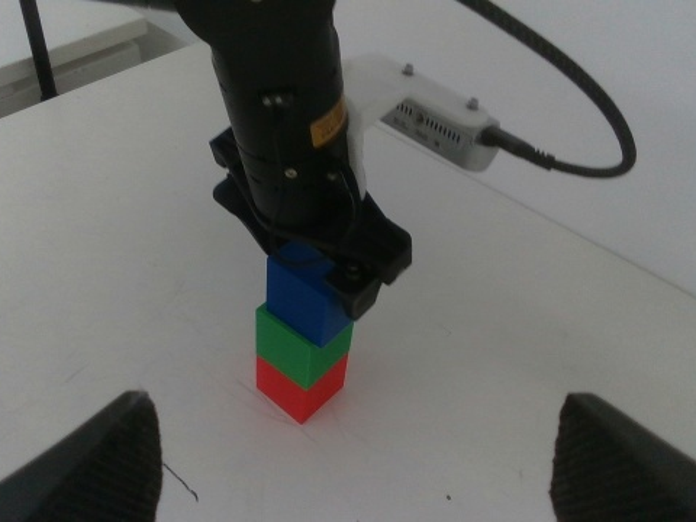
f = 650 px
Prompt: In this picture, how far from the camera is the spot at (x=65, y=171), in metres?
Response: Approx. 0.675 metres.

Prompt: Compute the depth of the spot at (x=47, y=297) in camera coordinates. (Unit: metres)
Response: Approx. 0.555 metres.

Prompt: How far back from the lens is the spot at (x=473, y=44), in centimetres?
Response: Approx. 67.2 centimetres.

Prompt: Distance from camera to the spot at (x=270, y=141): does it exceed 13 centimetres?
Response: Yes.

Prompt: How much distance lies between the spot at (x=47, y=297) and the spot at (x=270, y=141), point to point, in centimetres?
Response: Approx. 36.4 centimetres.

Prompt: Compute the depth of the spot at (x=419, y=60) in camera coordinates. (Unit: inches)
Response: Approx. 28.4 inches.

